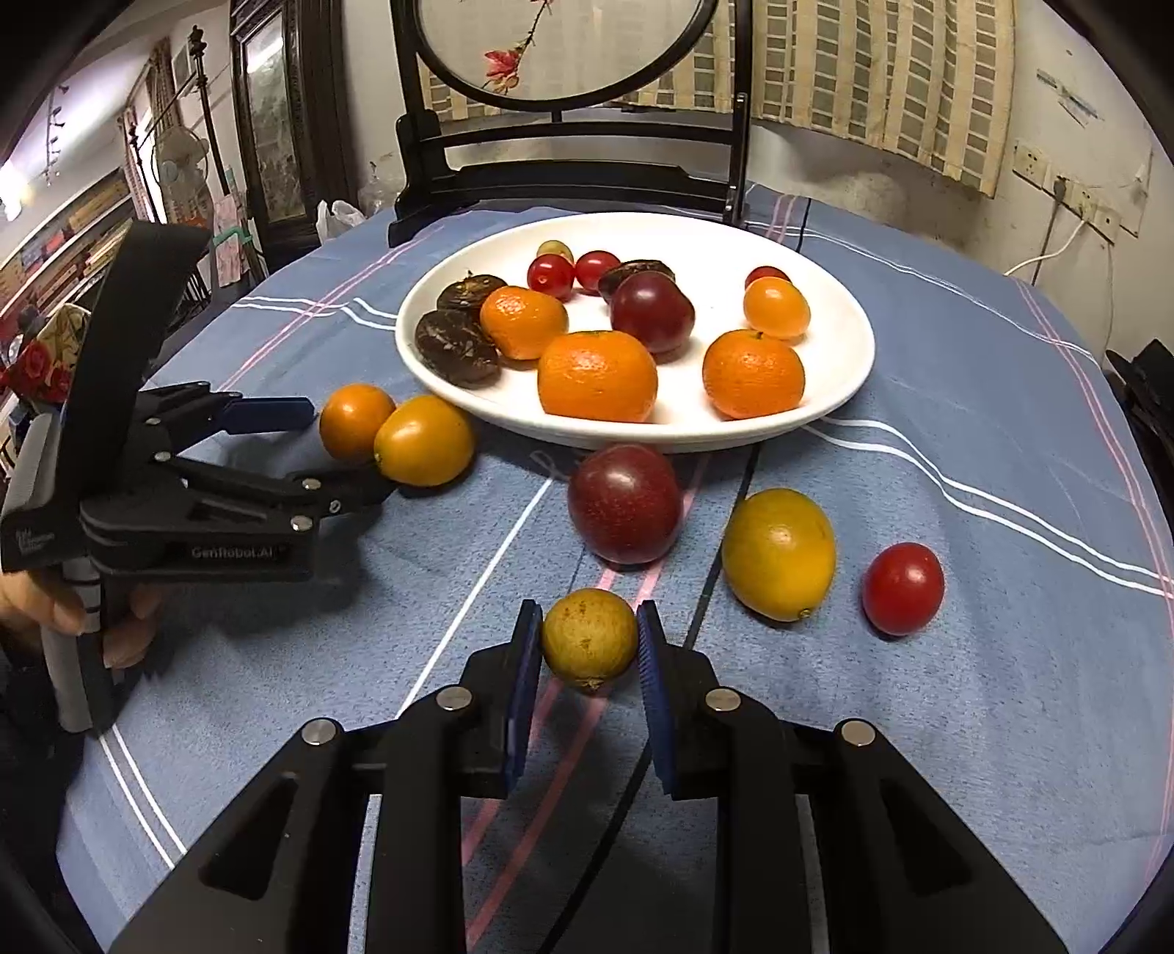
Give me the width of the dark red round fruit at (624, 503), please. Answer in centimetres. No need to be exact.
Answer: Maybe 4 centimetres.
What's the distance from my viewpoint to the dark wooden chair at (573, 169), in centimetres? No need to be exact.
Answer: It's about 35 centimetres away.
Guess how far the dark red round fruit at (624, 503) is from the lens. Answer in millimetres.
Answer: The depth is 135 millimetres.
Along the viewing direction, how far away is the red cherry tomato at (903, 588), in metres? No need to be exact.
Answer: Looks like 0.12 metres.
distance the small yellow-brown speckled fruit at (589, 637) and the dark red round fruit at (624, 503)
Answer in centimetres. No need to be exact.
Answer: I get 4 centimetres.
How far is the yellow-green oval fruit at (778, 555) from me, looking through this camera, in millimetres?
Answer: About 121 millimetres.
